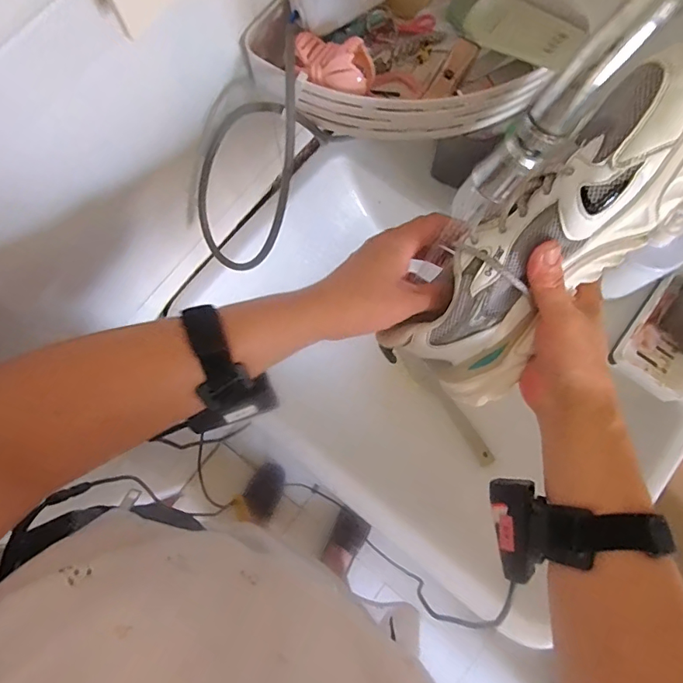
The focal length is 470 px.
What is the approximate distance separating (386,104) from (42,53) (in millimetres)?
249

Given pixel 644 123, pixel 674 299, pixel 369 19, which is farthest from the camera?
pixel 674 299

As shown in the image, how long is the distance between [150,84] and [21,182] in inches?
4.38

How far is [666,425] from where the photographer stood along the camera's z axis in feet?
1.793

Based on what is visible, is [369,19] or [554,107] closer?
[554,107]

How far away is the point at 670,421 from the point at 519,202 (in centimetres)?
39.2

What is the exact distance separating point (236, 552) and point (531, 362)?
0.899 ft

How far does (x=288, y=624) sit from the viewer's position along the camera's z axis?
32.2 cm

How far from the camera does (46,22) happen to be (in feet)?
0.843

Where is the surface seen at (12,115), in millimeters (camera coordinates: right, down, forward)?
(-194, -133, 274)

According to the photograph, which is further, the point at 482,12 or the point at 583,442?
the point at 482,12

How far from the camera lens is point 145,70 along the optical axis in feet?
1.057

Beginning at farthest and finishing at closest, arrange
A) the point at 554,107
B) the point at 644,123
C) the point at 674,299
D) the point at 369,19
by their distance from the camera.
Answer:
1. the point at 674,299
2. the point at 369,19
3. the point at 644,123
4. the point at 554,107

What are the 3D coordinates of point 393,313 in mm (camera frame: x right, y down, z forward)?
(40, -21, 351)

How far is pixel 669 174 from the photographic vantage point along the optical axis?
0.278 metres

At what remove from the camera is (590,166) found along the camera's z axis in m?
0.285

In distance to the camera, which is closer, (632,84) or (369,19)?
(632,84)

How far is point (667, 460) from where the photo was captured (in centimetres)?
54.0

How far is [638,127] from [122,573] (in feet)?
1.326

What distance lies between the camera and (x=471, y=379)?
14.95 inches

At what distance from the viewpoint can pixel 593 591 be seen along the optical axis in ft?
0.970

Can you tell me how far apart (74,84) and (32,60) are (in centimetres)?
3.0

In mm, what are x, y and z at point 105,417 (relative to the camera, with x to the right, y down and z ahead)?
(-143, 46, 281)
